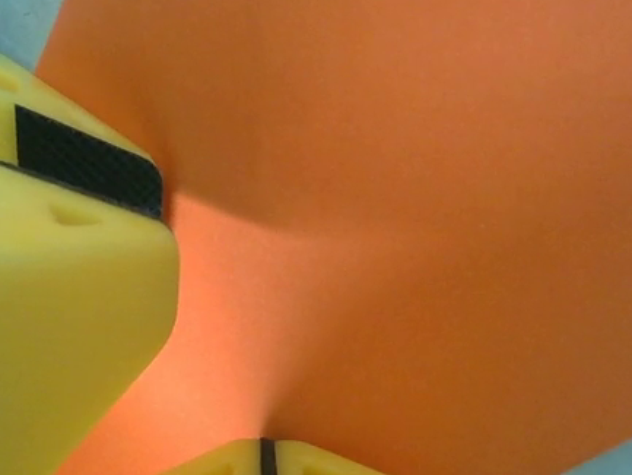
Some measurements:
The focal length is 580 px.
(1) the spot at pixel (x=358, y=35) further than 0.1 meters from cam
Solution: no
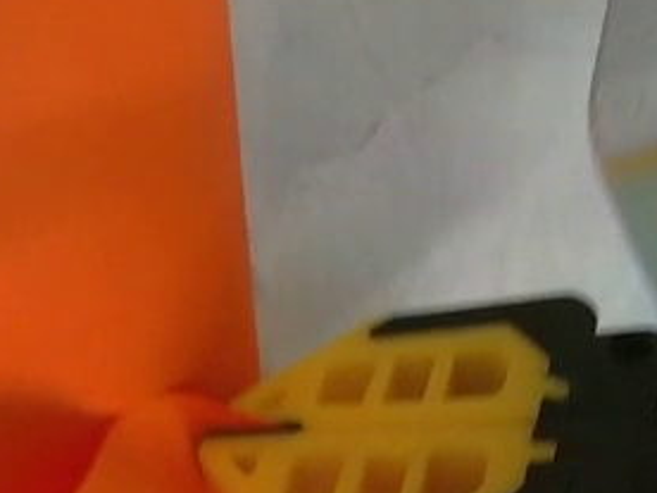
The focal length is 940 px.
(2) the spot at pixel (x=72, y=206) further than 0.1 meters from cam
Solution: yes
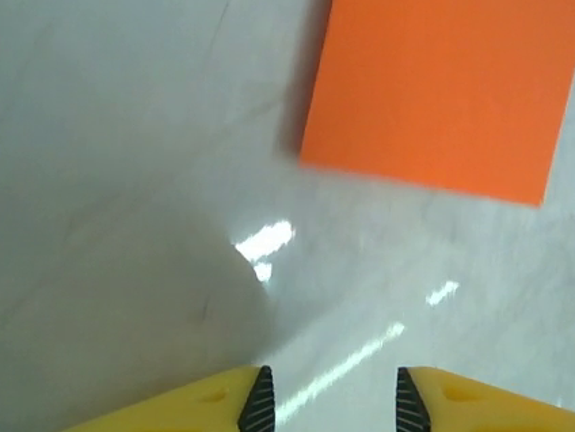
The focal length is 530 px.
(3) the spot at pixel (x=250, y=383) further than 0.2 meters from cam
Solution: no
